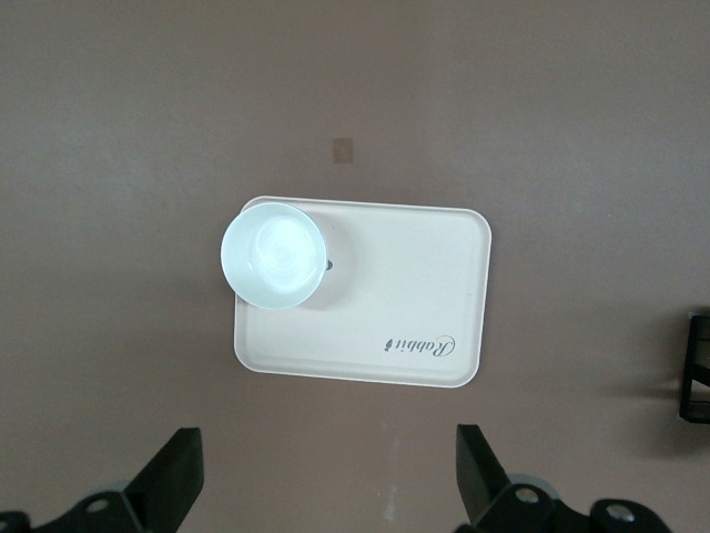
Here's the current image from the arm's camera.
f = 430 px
In this wrist-cam shot, should you move up or down to point straight at the cream tray at (422, 278)? up
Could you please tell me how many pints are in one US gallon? Eight US pints.
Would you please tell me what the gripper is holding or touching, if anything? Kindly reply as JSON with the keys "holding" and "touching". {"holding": null, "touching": null}
What lateral offset do the fingertips have to make up to be aligned with the cream tray at (422, 278)? right 8.7 cm
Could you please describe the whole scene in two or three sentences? A white rectangular tray with rounded corners lies on a plain brownish-grey surface, with a pale round bowl or cup over its upper-left corner. Two dark gripper fingers reach in from the bottom of the view, and part of a black object shows at the right edge.
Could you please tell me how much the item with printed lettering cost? I'm sorry, but the photo can't show what it cost.
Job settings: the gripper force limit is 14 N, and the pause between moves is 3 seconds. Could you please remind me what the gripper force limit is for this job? The gripper force limit is 14 N.
how far away is the cream tray at (422, 278) from the camera in this shot 52.5 cm
